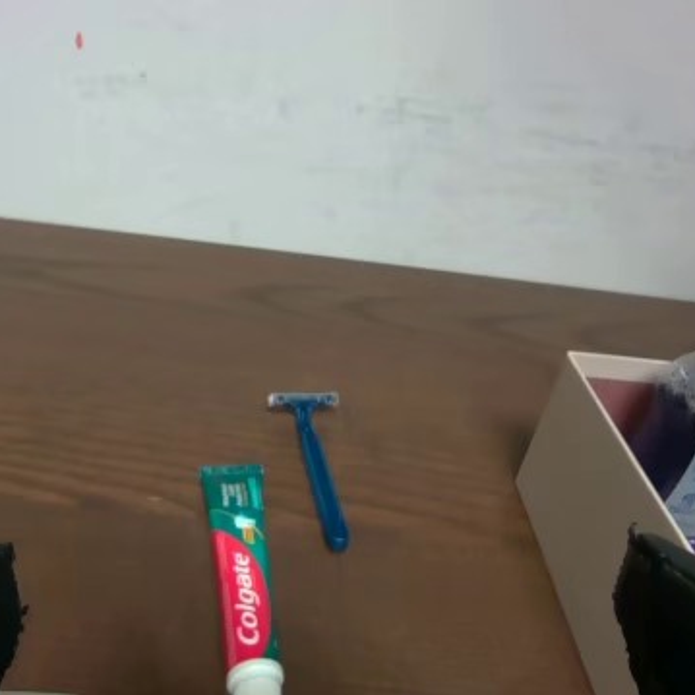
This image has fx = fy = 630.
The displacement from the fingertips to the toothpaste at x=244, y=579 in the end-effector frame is 1.0 inches left, 5.2 inches down and 5.0 inches forward.
